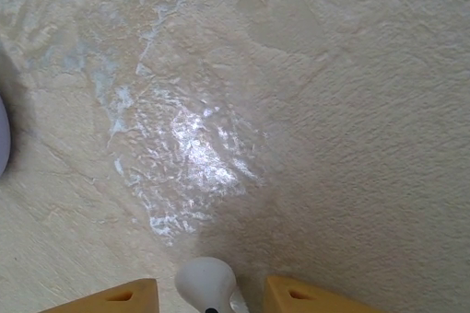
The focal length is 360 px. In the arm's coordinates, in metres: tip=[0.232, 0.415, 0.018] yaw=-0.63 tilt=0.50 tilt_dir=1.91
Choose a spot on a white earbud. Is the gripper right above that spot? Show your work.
White earbud: at (209, 298)
Going straight down, the gripper lands at: (211, 294)
Error right in the image ≈ 0.003 m
Error up in the image ≈ 0.003 m
Image right, in the arm's axes = (cos(yaw), sin(yaw)) = (cos(-0.63), sin(-0.63)) = (0.808, -0.589)
Image up, in the arm's axes = (-sin(yaw), cos(yaw)) = (0.589, 0.808)
Move = error right × image right + error up × image up = 0.003 × (0.808, -0.589) + 0.003 × (0.589, 0.808) = (0.004, 0.001) m
New position = tip + move = (0.232, 0.415) + (0.004, 0.001) = (0.236, 0.416) m
Length of the move = √(0.004² + 0.001²) = 0.004 m
Lined up (within 0.02 m)? 0.004 < 0.02, so yes
